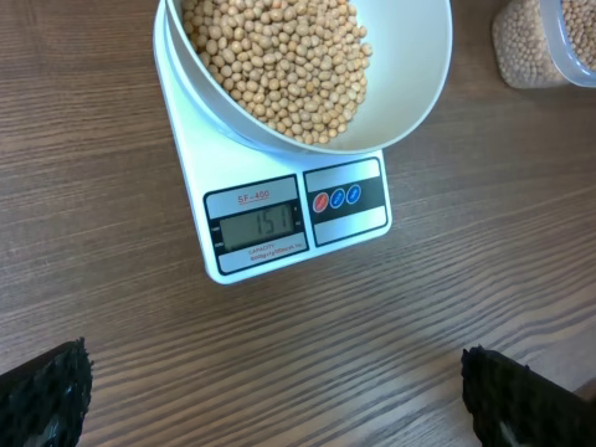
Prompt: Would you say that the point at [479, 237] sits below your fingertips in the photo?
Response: no

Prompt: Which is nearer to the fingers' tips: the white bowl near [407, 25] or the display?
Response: display

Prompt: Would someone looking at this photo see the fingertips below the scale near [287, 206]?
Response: yes

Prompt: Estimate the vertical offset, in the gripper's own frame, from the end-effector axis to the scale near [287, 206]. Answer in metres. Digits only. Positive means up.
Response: -0.040

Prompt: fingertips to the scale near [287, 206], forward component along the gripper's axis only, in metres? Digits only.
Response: 0.186

